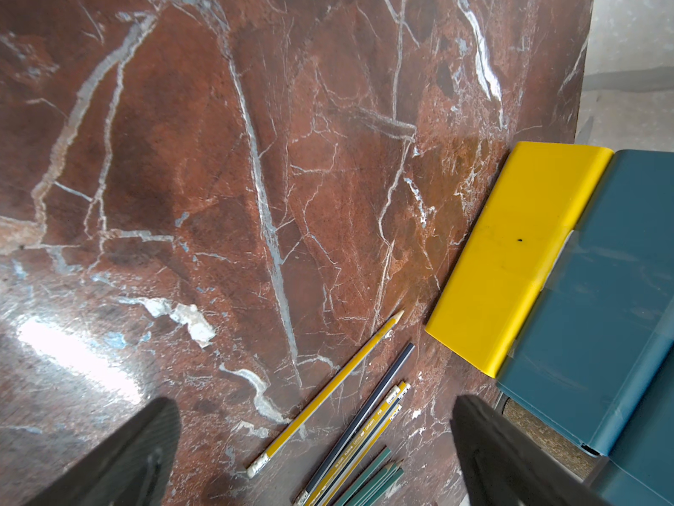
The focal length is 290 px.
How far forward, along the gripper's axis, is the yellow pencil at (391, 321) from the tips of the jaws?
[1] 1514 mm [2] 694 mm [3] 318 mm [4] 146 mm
4
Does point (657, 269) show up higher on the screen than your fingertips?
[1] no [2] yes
2
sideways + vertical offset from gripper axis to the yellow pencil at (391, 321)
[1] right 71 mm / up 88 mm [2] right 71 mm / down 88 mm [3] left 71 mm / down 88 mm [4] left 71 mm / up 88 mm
2
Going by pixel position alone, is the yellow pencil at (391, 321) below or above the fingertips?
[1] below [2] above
2
